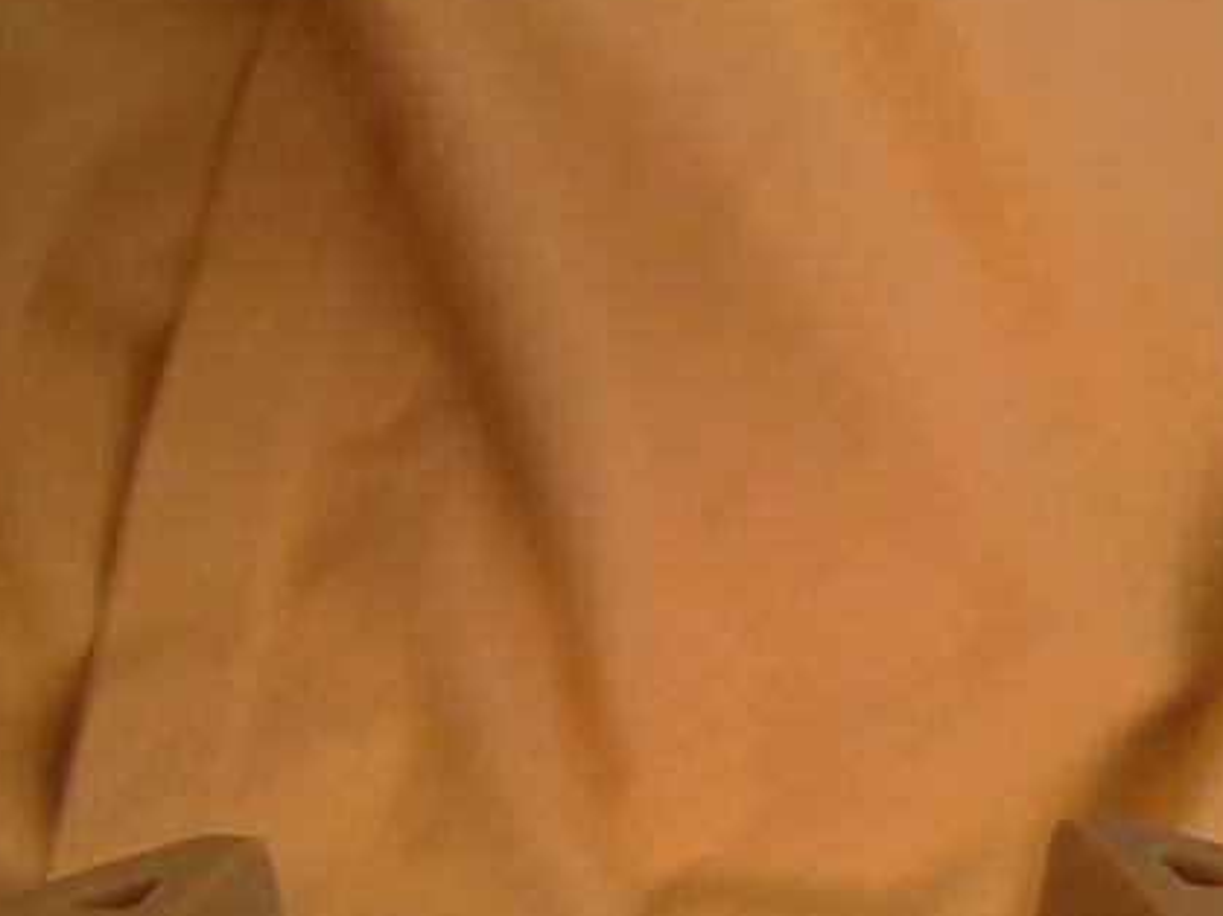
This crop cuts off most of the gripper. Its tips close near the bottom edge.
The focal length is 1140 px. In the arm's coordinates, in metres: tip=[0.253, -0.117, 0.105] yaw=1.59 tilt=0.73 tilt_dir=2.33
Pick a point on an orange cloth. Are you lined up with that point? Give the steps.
Orange cloth: at (617, 360)
Going straight down, the gripper lands at: (321, 699)
Offset right in the picture ≈ 0.050 m
Offset up in the picture ≈ 0.052 m
Picture right, in the arm's axes = (cos(yaw), sin(yaw)) = (cos(1.59), sin(1.59)) = (-0.019, 1.000)
Picture up, in the arm's axes = (-sin(yaw), cos(yaw)) = (-1.000, -0.019)
Move = offset right × picture right + offset up × picture up = 0.050 × (-0.019, 1.000) + 0.052 × (-1.000, -0.019) = (-0.053, 0.049) m
Target = tip + move = (0.253, -0.117) + (-0.053, 0.049) = (0.200, -0.068) m
Length of the move = √((-0.053)² + 0.049²) = 0.072 m
Lined up (within 0.02 m)? 0.072 ≥ 0.02, so no
